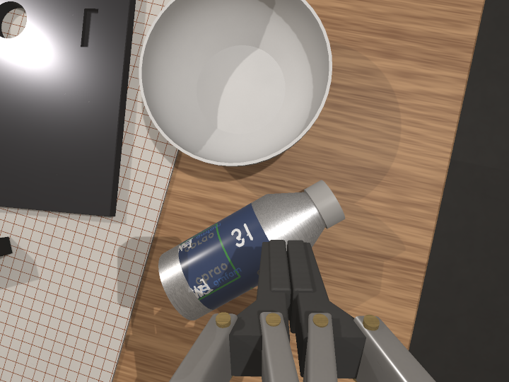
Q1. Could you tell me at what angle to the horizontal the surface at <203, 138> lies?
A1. 37 degrees

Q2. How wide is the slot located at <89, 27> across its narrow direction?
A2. 1.2 centimeters

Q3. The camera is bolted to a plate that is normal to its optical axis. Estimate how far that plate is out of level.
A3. 5 degrees

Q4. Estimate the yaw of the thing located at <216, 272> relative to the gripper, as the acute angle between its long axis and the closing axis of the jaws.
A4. 30 degrees

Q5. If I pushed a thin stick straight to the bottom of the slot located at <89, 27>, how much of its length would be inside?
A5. 0.3 centimeters

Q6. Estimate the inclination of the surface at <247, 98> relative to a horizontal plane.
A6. 0 degrees

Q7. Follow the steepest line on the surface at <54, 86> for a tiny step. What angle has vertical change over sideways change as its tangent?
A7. 0 degrees

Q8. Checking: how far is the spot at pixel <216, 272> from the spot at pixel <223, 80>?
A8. 14.1 centimeters

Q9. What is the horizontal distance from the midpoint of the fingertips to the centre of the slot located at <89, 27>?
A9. 21.8 centimeters

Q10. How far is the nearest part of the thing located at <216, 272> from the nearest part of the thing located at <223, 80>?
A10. 2.1 centimeters

